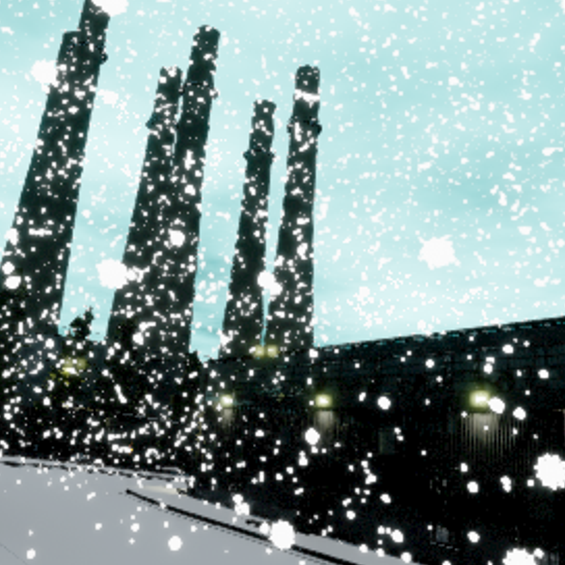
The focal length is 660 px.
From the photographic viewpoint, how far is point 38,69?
346 cm

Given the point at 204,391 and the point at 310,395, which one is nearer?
the point at 310,395

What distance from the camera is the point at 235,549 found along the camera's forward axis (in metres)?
23.6

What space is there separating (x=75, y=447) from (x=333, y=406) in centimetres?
4433

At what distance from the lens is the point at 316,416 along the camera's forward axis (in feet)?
107

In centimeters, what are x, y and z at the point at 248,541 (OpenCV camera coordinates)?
(-159, 943, 2659)

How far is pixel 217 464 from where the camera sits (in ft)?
130

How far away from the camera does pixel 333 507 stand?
30.4 m

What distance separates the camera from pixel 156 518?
2929 centimetres

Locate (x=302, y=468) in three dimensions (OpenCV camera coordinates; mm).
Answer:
(529, 8316, 32787)

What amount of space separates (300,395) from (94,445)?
4158cm

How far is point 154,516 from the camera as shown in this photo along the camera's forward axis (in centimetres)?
2998

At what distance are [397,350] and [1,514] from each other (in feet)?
53.1

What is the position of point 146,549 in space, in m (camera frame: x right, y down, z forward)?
(-4.16, 7.62, 20.24)

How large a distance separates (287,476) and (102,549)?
51.3 ft

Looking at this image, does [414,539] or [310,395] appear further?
[310,395]

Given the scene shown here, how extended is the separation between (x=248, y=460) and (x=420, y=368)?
42.9 ft

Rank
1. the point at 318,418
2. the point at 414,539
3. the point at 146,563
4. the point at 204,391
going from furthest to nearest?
the point at 204,391
the point at 318,418
the point at 414,539
the point at 146,563

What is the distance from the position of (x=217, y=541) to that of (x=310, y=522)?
530 centimetres

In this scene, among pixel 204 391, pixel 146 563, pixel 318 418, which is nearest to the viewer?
pixel 146 563

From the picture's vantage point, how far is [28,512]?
24104 millimetres

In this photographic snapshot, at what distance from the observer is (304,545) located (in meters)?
25.4
